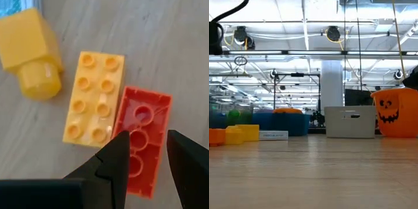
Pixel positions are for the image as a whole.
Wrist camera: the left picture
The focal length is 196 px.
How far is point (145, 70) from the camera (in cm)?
15.4
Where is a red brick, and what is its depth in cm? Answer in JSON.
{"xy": [141, 138], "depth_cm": 11.1}
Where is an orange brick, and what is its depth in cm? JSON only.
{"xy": [94, 96], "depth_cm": 13.1}
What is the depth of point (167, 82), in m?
0.152
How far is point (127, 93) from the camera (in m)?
0.120
